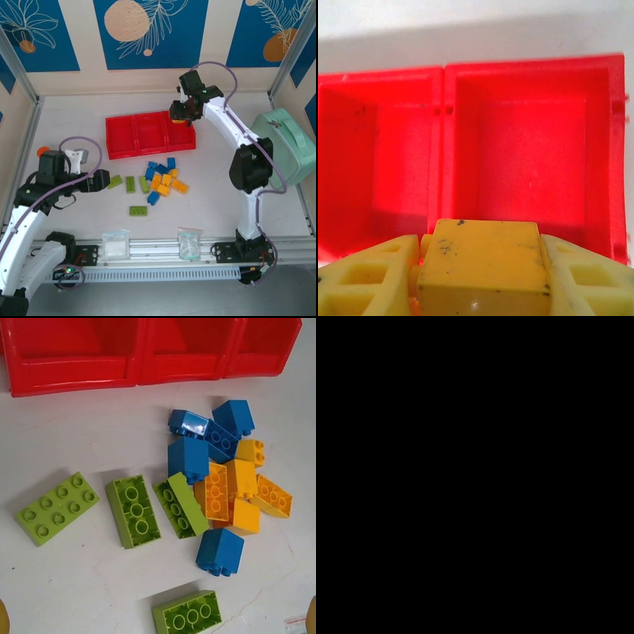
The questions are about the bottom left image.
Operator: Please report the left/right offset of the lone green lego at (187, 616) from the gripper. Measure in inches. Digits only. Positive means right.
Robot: 1.2
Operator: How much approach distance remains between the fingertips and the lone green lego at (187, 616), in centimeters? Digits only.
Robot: 13.5
